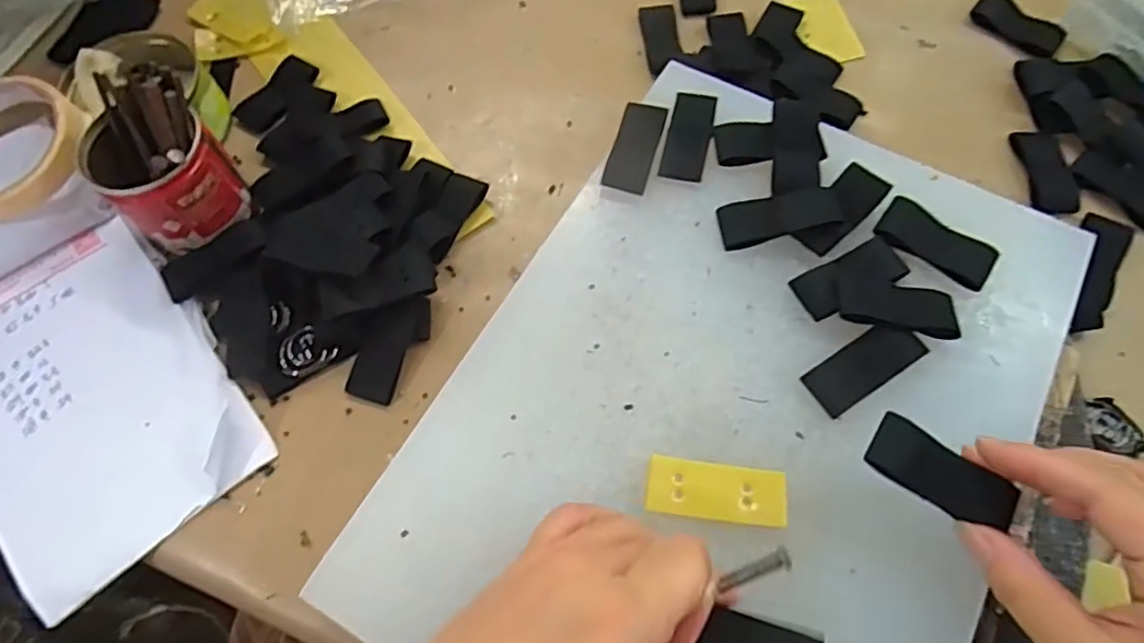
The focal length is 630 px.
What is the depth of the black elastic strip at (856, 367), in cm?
31.0
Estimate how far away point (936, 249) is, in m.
0.336
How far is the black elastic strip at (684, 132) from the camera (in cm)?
37.0
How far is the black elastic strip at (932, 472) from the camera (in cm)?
26.3
